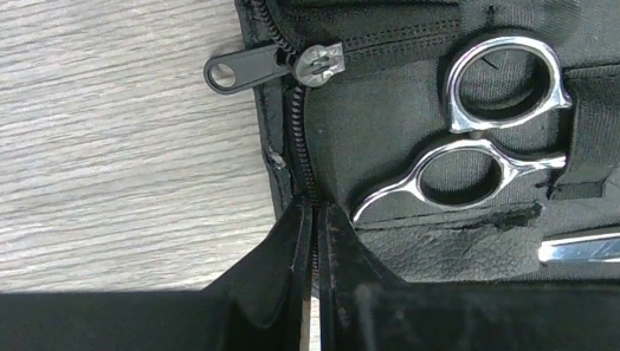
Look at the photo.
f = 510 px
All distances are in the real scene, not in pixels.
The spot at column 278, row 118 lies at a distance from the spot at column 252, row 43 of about 22 mm.
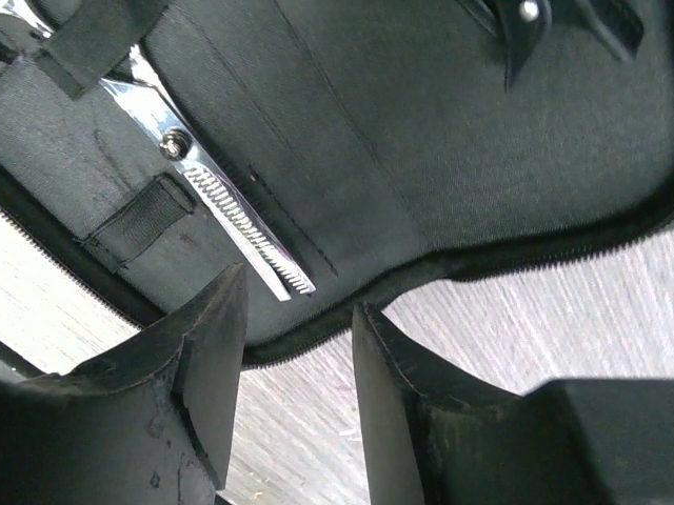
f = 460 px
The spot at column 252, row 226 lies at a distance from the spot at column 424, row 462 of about 109 mm.
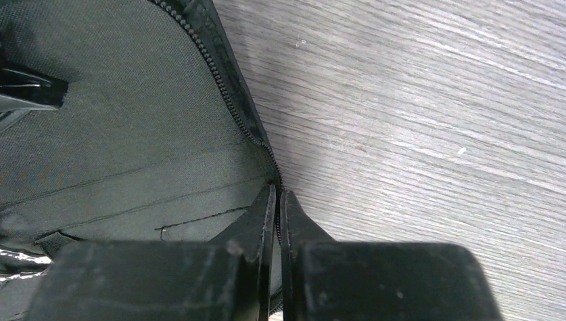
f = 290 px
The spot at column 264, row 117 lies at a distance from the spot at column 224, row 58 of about 32 mm.
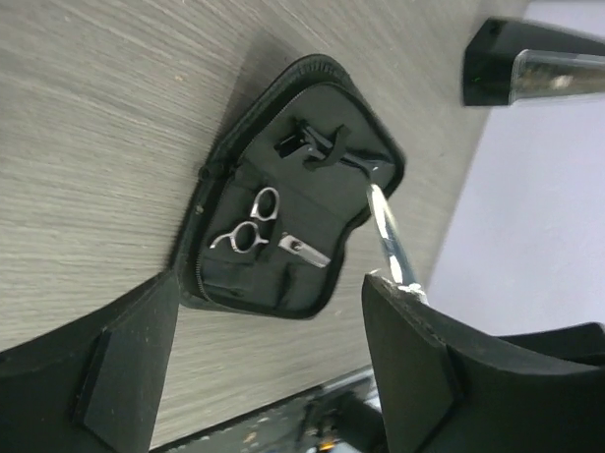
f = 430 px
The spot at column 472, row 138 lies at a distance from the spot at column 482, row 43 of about 196 mm.
